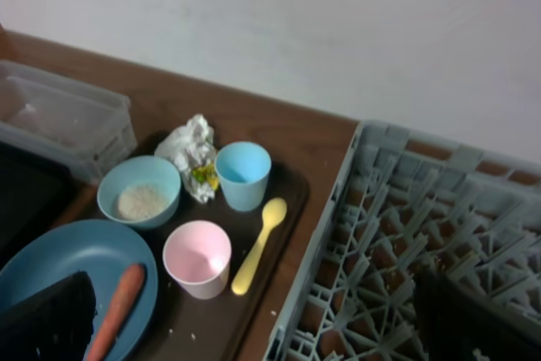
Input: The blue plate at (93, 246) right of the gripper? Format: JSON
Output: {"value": false}
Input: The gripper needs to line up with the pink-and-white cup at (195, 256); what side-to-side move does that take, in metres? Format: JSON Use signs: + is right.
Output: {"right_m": -0.069}
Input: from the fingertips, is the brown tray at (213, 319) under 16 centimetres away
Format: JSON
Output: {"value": false}
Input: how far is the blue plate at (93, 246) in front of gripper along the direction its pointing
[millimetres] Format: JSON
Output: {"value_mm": 296}
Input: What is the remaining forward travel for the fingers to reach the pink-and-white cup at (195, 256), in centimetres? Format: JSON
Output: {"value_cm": 27.2}
